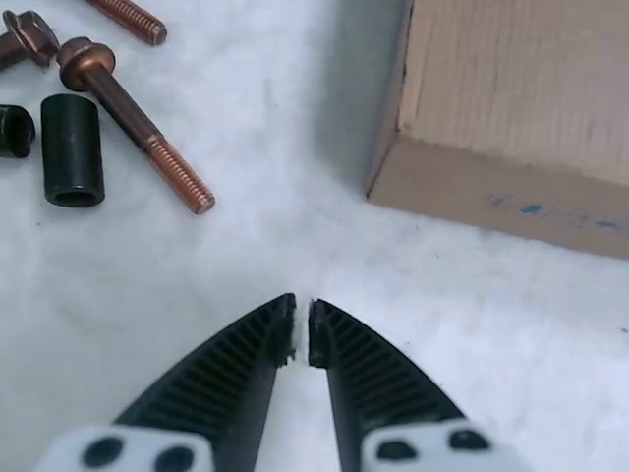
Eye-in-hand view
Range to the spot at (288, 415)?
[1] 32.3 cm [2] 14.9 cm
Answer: [2] 14.9 cm
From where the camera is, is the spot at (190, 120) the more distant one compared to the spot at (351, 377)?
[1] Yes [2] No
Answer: [1] Yes
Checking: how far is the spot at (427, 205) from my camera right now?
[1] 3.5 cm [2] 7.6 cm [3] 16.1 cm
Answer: [3] 16.1 cm
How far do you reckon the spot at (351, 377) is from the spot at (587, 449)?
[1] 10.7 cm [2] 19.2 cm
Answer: [1] 10.7 cm
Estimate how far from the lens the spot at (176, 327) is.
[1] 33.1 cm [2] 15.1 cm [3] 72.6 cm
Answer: [2] 15.1 cm
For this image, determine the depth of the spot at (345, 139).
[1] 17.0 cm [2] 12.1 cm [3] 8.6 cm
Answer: [1] 17.0 cm
